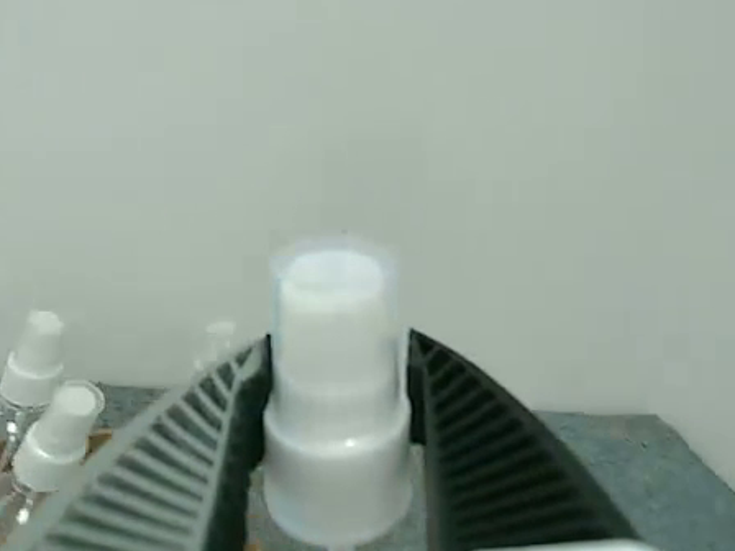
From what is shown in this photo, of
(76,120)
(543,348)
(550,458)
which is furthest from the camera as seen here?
(543,348)

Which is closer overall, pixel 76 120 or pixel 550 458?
pixel 550 458

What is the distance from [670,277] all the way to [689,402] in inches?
7.91

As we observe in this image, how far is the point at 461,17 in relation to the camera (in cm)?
55.2

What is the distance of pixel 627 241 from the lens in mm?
734

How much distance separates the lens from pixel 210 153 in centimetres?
54.7

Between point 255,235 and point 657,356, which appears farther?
point 657,356

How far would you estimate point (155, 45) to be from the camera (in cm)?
49.6

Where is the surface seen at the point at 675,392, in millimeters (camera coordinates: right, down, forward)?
(360, 137, 876)

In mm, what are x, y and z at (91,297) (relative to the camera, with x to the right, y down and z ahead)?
(-217, 17, 585)

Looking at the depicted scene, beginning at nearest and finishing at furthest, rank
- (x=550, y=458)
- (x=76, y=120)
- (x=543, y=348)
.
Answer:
(x=550, y=458)
(x=76, y=120)
(x=543, y=348)

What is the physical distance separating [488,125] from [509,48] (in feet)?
0.215

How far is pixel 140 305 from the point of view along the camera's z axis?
1.965 feet

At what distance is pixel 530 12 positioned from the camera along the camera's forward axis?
0.567m

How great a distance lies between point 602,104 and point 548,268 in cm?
16.5

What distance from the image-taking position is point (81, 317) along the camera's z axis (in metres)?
0.590

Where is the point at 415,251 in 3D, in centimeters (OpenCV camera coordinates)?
(4.3, -2.1, 66.0)

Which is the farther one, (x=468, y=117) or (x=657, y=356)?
(x=657, y=356)

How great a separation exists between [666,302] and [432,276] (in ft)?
0.941

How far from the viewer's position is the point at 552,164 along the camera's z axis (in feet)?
2.157

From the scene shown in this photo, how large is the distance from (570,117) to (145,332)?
40.3cm

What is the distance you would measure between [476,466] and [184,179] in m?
0.491

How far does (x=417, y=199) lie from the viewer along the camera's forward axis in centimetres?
63.2
